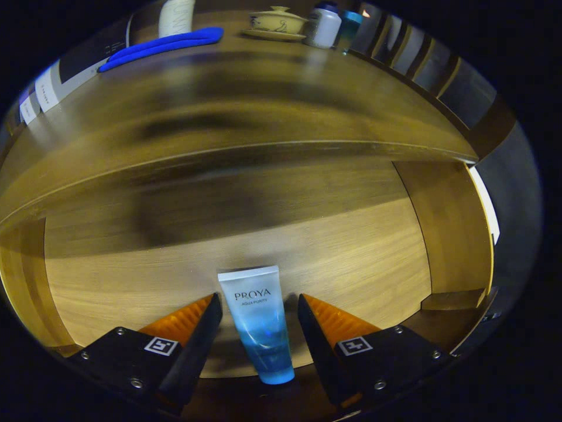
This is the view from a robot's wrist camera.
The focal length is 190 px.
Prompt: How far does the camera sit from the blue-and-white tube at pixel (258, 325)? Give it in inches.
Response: 4.4in

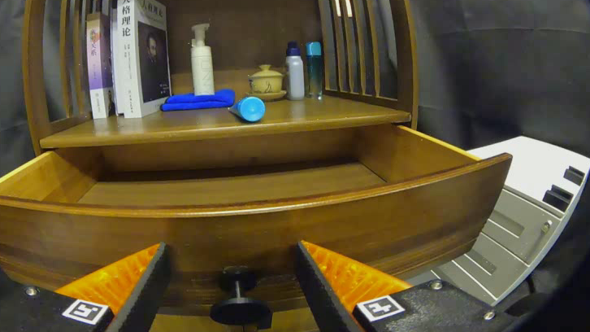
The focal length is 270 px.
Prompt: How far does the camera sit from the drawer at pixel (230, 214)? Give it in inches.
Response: 5.6in

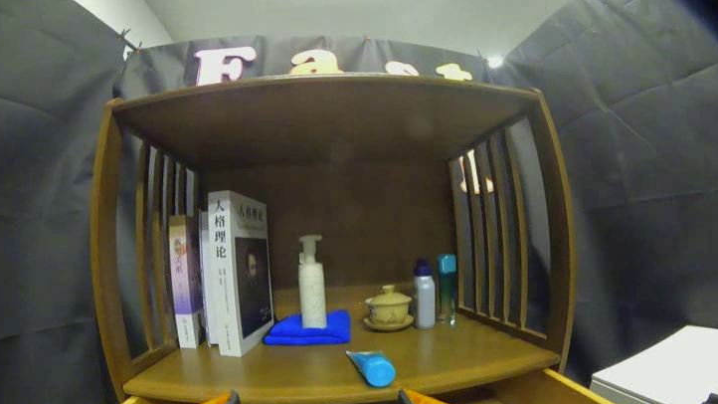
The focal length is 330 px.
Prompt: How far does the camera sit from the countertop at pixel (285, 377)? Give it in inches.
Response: 12.4in

